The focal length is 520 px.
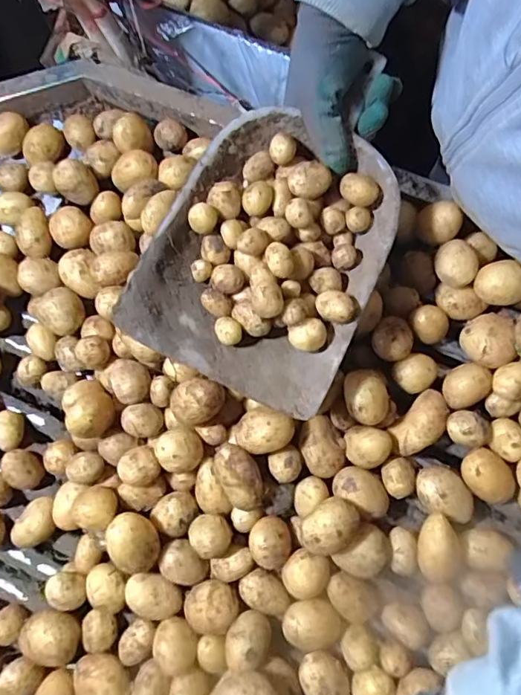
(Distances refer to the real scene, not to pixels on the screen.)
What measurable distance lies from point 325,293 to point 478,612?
0.30m

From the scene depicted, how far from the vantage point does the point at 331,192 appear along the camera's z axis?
0.46m

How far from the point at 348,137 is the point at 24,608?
21.41 inches

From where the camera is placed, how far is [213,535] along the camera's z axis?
1.603ft

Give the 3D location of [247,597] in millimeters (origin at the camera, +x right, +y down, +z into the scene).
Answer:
(-11, 229, 503)

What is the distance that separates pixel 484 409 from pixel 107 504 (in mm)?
371

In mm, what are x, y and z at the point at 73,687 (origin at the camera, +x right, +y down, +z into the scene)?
(-168, 306, 510)

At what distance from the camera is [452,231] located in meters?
0.49

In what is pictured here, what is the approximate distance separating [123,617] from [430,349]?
401 mm

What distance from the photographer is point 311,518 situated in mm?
470

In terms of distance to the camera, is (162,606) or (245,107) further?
(245,107)

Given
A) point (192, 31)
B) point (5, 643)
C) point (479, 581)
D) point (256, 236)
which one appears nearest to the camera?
point (256, 236)

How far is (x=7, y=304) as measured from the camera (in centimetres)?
59.3

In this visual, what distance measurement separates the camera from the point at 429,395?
50.4 cm

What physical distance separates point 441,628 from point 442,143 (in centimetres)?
43.4

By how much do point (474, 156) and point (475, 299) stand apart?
0.16 metres

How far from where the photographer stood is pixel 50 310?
545mm

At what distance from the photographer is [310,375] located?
450 mm

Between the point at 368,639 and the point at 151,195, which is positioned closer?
the point at 368,639

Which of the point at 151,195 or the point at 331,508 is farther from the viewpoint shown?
the point at 151,195

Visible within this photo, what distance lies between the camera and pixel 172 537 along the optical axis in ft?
1.68

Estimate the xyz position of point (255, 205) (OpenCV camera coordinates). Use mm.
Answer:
(-4, -126, 451)

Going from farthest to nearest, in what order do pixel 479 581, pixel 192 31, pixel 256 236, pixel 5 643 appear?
pixel 192 31 > pixel 5 643 > pixel 479 581 > pixel 256 236
